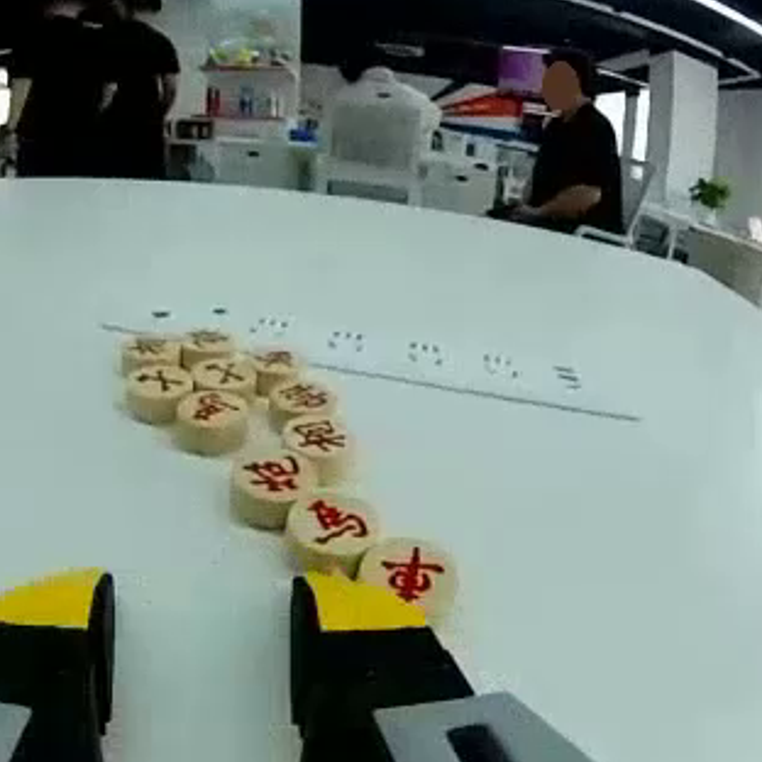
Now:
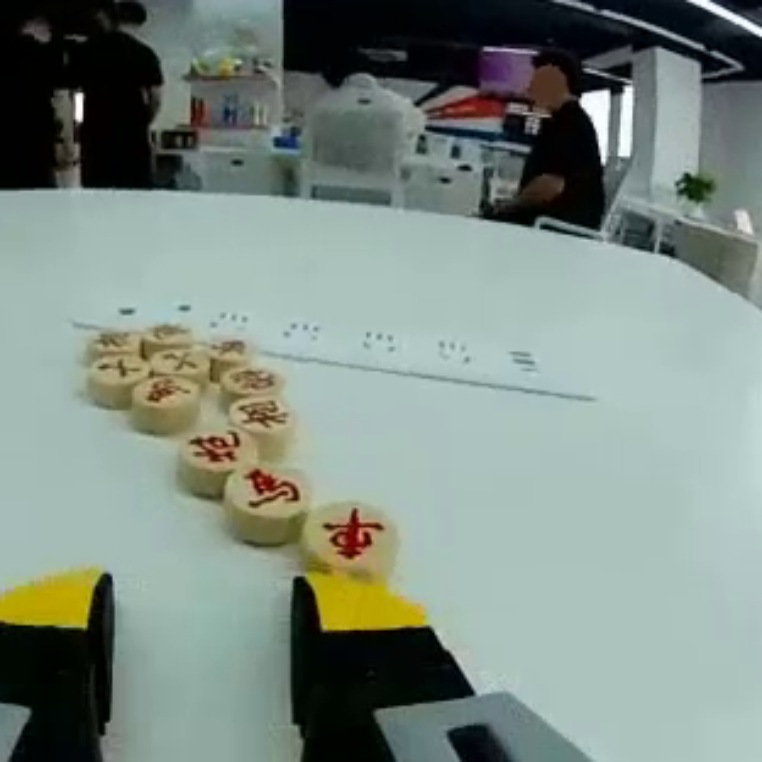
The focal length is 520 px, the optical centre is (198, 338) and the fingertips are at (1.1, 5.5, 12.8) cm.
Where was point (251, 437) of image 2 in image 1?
[309, 462]
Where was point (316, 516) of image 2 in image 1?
[377, 552]
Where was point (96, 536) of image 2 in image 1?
[121, 547]
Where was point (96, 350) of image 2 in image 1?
[132, 358]
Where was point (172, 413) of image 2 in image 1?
[222, 433]
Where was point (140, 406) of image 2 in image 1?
[186, 424]
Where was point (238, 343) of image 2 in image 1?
[284, 353]
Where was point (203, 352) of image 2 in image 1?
[248, 363]
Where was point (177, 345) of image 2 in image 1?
[219, 354]
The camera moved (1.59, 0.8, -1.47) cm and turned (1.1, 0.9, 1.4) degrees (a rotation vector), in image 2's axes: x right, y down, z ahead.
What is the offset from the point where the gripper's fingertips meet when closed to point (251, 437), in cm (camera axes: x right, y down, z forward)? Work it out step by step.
Same point in image 1: (309, 462)
Lens distortion: small
With the camera's turn undone = (309, 462) rotated by (-1.1, -0.9, -1.4) degrees = (304, 470)
Shift in x = 304 - 251 = 53 px
Pixels from centre = 304 - 198 = 106 px
Depth = (focal length · move right - pixels from centre · move ahead) / shift = (520 · 1.59 - 106 · (-1.47)) / 53 = (826.8 - (-155.82)) / 53 = 982.62 / 53 = 18.5 cm
Right of the camera = (x - centre x) · depth / focal length = (251 - 198) · 18.5 / 520 = 1.9 cm
Down from the camera = (y - centre y) · depth / focal length = (437 - 338) · 18.5 / 520 = 3.5 cm
From the fingertips = (right, down, depth) - fingertips = (1.9, 3.5, 18.5) - (1.1, 5.5, 12.8) = (0.8, -2.0, 5.7) cm
Between the fingers? no
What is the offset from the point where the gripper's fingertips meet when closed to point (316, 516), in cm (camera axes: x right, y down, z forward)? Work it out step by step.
Same point in image 1: (377, 552)
Lens distortion: too large to triangulate
Depth by eye ≈ 13.4 cm
Right of the camera ≈ 3.2 cm
Down from the camera ≈ 4.9 cm
From the fingertips = (right, down, depth) - fingertips = (3.2, 4.9, 13.4) - (1.1, 5.5, 12.8) = (2.1, -0.6, 0.6) cm
Between the fingers? maybe
